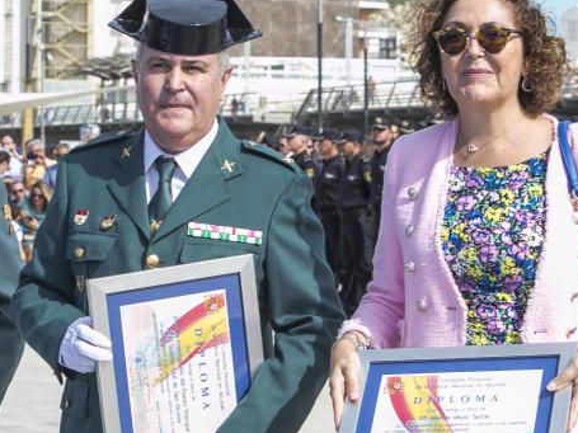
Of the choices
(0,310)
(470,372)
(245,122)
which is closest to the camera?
(470,372)

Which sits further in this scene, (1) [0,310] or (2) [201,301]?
(1) [0,310]

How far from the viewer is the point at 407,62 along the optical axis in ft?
13.3

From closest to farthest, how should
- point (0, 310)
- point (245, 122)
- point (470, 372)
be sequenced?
point (470, 372), point (0, 310), point (245, 122)

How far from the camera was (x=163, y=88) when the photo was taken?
341 cm

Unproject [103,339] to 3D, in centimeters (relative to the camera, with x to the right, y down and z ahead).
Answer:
(-37, 25, 326)

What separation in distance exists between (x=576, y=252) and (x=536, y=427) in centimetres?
39

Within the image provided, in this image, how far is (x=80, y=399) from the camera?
138 inches

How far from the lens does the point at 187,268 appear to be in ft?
10.9

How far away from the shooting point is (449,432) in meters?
3.23

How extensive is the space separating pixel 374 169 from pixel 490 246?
576 inches

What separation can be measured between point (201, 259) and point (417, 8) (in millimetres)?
771

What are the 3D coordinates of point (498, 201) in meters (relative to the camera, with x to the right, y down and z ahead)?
(0.44, -0.03, 3.42)

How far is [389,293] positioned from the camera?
11.7 feet

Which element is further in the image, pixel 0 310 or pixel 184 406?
pixel 0 310

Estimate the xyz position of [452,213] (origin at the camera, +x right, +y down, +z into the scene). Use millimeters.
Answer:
(341, -6, 3421)

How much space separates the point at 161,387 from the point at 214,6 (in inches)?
32.8

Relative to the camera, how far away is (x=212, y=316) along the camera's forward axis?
11.0 ft

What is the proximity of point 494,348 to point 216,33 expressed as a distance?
0.87 metres

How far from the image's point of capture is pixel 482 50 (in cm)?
342

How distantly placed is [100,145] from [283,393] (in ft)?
2.44

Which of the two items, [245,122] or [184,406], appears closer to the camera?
[184,406]

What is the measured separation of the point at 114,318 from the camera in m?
3.30
